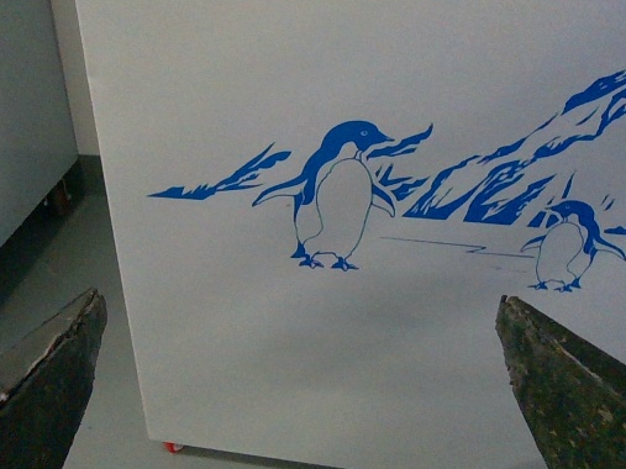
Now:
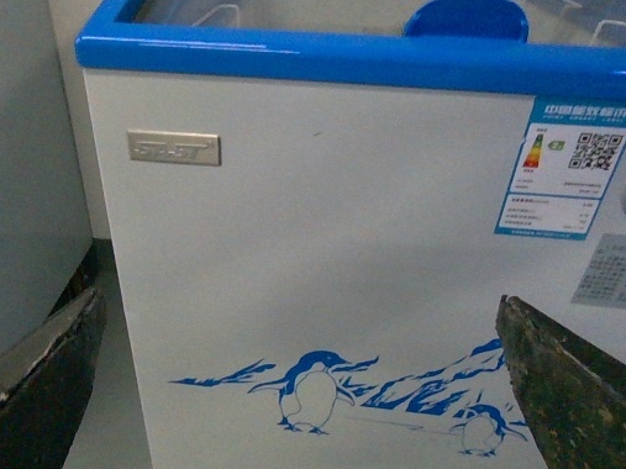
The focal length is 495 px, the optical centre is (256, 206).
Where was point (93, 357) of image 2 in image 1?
on the gripper
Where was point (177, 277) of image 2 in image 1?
[181, 310]
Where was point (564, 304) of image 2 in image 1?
hidden
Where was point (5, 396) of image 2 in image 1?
on the gripper
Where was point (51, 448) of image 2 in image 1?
on the gripper
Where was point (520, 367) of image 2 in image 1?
on the gripper
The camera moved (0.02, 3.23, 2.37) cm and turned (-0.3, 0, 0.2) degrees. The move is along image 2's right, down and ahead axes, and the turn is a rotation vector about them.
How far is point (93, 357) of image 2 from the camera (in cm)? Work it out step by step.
Match in image 1: it moves with the camera, so can't triangulate
Depth ≈ 9.4 cm
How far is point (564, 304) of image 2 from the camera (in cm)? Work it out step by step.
Match in image 1: hidden, so can't triangulate
Depth ≈ 38.4 cm
